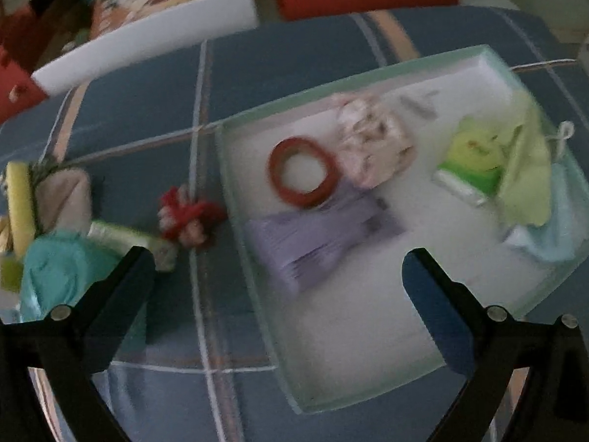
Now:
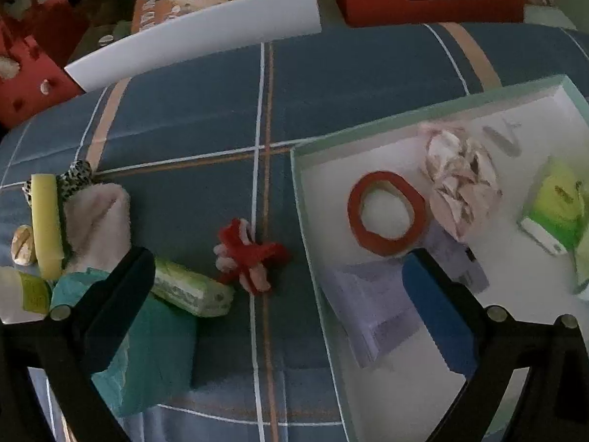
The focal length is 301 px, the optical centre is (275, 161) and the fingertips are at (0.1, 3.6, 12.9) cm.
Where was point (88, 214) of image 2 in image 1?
[56, 196]
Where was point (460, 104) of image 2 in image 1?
[372, 76]
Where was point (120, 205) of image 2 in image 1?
[83, 185]
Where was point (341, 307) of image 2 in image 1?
[261, 250]
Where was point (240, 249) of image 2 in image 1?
[179, 209]
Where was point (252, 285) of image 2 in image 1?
[190, 239]
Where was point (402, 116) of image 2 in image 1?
[314, 90]
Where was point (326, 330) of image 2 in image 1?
[248, 270]
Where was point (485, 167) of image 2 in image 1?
[394, 127]
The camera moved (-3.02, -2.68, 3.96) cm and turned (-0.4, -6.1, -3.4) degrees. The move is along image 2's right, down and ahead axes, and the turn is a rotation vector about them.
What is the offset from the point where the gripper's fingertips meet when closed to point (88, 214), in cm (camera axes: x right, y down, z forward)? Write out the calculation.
In image 1: (56, 196)
Lens distortion: too large to triangulate
Depth by eye ≈ 23.4 cm
Right of the camera ≈ -17.1 cm
Down from the camera ≈ 4.8 cm
Offset = (right, down, depth) - fingertips = (-17.1, 4.8, 23.4) - (0.1, 3.6, 12.9) = (-17.2, 1.2, 10.5) cm
Would closing now pinch that exact spot? no
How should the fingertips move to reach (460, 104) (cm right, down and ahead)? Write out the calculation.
In image 1: (372, 76)
Lens distortion: too large to triangulate
Depth by eye ≈ 20.7 cm
Right of the camera ≈ 14.9 cm
Down from the camera ≈ -4.6 cm
Offset = (right, down, depth) - fingertips = (14.9, -4.6, 20.7) - (0.1, 3.6, 12.9) = (14.8, -8.2, 7.8) cm
Would closing now pinch that exact spot? no
